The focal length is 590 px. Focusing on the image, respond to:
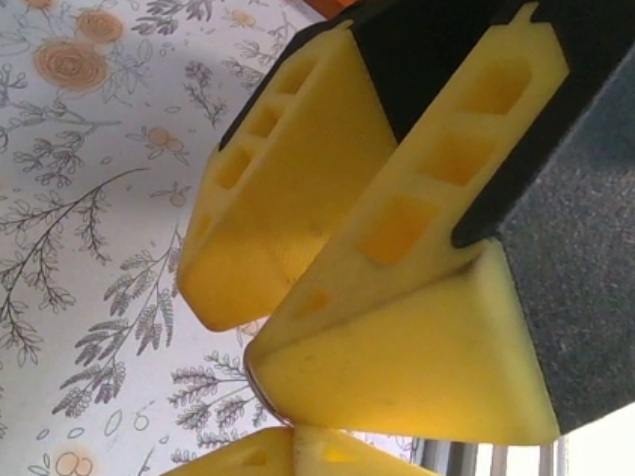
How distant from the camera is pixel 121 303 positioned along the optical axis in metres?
0.262

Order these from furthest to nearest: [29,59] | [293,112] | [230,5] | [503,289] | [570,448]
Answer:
[230,5] → [570,448] → [29,59] → [293,112] → [503,289]

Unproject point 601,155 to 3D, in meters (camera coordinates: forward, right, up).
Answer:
(0.068, 0.032, 0.009)

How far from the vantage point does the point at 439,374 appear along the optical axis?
7.5cm

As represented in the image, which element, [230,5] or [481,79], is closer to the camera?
[481,79]

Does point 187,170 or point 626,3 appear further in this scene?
point 187,170

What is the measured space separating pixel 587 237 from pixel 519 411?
2.3cm

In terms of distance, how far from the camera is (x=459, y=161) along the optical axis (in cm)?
8.0

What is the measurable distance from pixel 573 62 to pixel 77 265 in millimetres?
239

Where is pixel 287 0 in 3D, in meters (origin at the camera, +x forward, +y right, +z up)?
(0.450, -0.023, 0.182)

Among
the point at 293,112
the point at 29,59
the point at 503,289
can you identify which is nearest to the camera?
the point at 503,289

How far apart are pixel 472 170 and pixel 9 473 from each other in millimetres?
210

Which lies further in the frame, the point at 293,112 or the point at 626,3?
the point at 293,112

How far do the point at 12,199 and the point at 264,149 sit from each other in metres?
0.200

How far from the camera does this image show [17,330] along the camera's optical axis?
23.6 cm

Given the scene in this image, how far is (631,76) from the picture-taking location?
6.7 centimetres

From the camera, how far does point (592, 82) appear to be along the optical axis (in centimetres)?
6.8

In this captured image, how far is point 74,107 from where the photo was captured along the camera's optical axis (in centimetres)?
30.9

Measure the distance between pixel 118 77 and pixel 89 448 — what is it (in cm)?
20.8

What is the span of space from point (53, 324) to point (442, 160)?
0.214 m

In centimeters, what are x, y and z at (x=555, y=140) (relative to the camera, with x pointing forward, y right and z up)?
(6.6, 2.6, 1.1)

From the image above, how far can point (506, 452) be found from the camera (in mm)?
316

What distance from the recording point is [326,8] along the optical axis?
455mm
